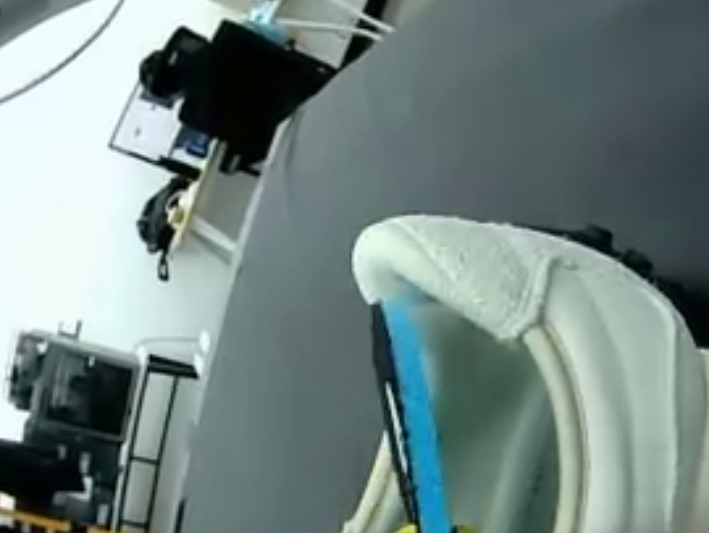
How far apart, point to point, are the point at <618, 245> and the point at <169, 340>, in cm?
294.3 cm
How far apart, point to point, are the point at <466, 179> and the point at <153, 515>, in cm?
309.8 cm
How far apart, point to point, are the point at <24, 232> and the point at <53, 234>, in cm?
17.1 cm
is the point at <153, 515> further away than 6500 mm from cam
No
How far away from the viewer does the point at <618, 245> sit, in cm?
20.4 cm
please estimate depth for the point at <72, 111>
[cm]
270.2 cm
